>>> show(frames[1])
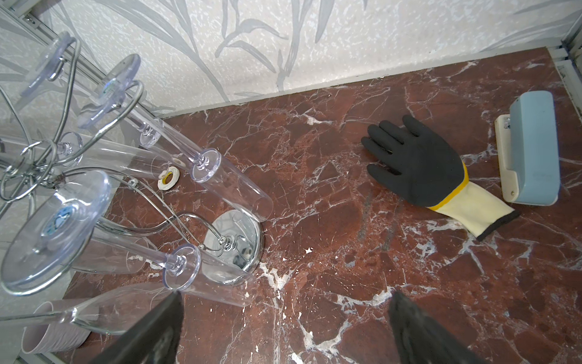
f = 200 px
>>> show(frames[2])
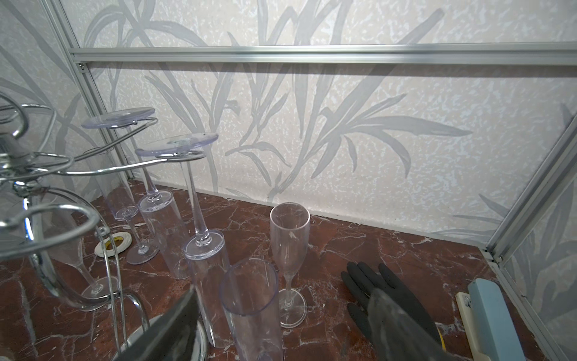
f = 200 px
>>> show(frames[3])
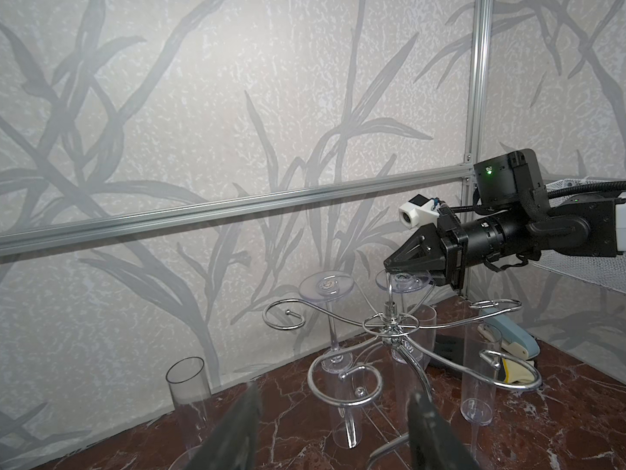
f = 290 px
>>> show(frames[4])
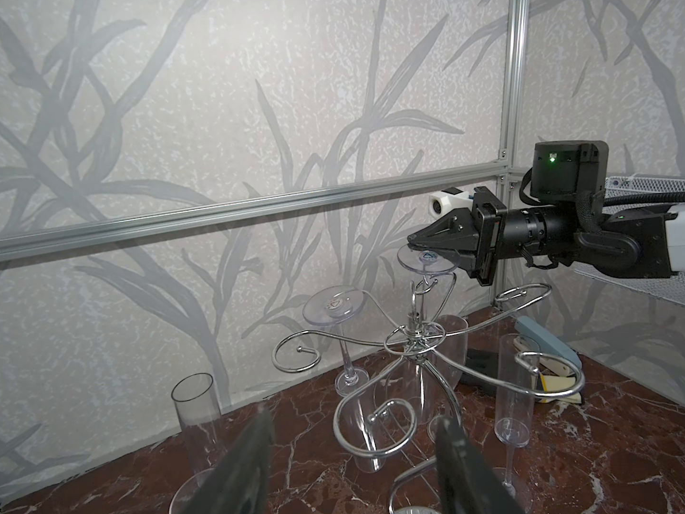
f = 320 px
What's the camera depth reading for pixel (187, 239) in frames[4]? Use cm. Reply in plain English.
About 60.3 cm.

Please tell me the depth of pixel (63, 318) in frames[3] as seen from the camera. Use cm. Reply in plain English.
Close to 56.3 cm.

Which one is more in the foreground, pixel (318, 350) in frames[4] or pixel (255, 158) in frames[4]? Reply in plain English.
Pixel (255, 158) in frames[4] is in front.

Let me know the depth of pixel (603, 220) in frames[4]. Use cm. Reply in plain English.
Approximately 35.2 cm.

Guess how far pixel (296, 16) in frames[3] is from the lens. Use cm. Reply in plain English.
Roughly 60.5 cm.

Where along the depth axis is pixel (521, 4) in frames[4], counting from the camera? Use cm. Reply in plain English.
75.1 cm from the camera.

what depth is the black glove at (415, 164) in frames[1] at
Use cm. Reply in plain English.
It's roughly 34.1 cm from the lens.

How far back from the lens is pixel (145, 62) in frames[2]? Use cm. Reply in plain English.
Roughly 57.1 cm from the viewpoint.

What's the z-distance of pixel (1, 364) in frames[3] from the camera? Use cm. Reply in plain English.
Roughly 54.1 cm.

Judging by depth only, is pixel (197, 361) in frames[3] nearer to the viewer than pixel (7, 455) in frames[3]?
yes

